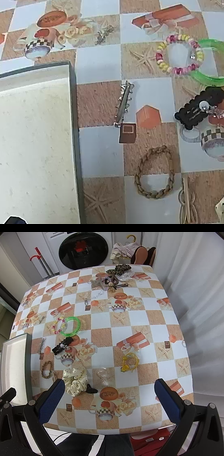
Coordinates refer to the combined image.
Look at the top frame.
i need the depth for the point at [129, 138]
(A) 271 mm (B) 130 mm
(A)
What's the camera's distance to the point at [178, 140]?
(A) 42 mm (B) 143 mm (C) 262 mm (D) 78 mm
(C)
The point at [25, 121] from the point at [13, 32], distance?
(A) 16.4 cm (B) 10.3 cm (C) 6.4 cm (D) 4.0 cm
(A)
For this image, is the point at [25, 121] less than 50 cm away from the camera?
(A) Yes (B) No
(A)
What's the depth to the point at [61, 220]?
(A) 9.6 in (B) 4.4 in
(A)
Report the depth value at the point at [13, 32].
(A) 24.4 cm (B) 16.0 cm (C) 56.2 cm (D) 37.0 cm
(D)
